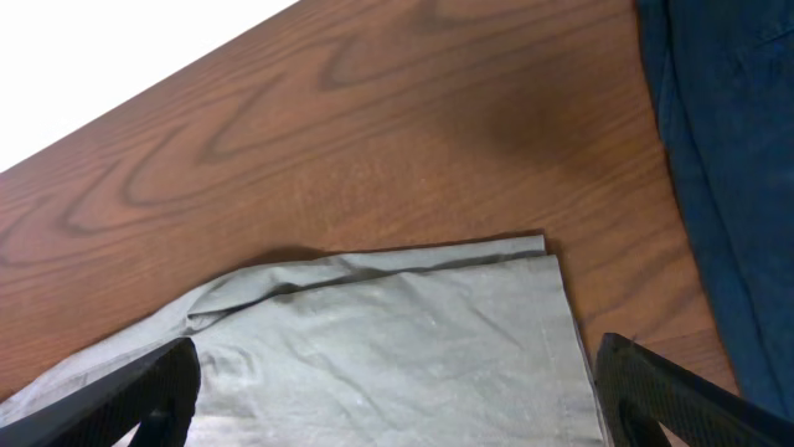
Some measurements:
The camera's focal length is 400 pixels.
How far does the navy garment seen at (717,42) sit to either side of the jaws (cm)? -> Right: 19.0 cm.
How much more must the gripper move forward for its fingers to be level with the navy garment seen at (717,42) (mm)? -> About 188 mm.
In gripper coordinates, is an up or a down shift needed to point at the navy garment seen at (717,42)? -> Up.
